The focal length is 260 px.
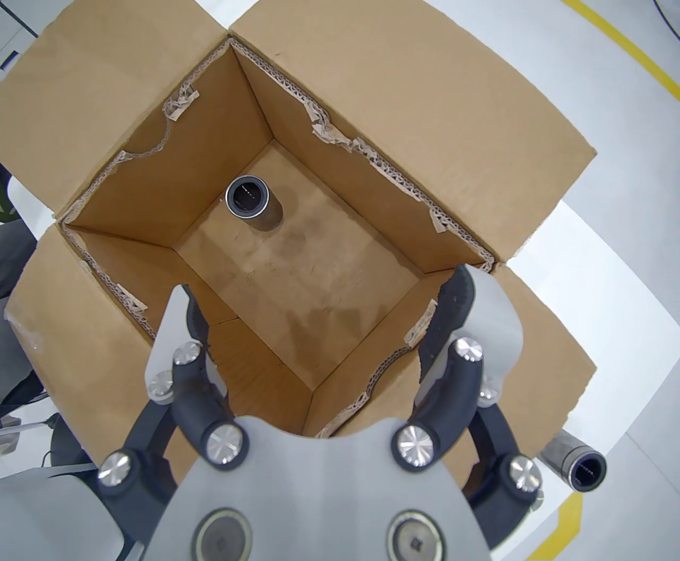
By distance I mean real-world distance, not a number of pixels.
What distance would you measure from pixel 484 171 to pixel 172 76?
27.2 centimetres

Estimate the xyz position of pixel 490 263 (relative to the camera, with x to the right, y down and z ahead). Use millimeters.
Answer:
(121, -5, 185)

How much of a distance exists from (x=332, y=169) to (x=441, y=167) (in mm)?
131

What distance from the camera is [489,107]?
0.614 feet

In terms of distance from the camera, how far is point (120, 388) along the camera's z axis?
196 millimetres

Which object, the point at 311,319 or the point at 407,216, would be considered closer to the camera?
the point at 407,216

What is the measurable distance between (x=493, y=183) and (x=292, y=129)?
0.212 m

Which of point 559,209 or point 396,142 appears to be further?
point 559,209

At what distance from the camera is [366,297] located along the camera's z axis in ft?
1.114

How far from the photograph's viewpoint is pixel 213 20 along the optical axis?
8.14 inches

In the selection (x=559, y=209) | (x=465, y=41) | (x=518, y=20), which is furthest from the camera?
(x=518, y=20)

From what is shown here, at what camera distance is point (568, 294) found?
32.0 centimetres

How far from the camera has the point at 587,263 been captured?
1.048 feet

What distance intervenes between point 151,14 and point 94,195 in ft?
0.551

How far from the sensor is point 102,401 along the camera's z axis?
198mm

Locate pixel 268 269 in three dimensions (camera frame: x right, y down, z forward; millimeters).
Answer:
(-85, -1, 351)

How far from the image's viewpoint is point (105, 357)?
0.651 feet
